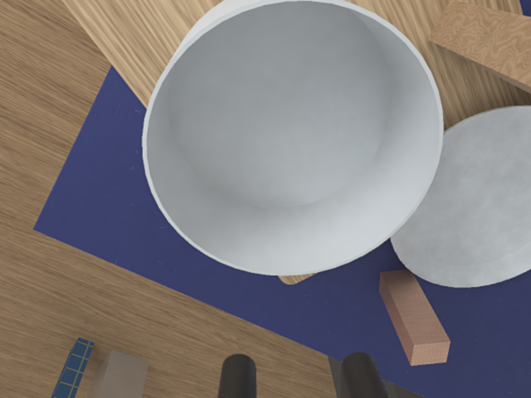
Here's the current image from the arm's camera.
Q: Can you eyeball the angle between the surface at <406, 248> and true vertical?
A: 68 degrees
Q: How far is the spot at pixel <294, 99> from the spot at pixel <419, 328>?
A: 28.9 centimeters
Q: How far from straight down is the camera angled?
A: 30 degrees
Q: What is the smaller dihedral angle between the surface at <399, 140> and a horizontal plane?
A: 90 degrees
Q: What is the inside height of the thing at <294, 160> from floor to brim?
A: 11.5 centimeters
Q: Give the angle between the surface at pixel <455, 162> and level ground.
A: 0 degrees
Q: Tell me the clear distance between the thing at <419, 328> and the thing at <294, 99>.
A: 14.4 centimeters
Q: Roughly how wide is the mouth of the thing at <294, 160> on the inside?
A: 23.1 centimeters
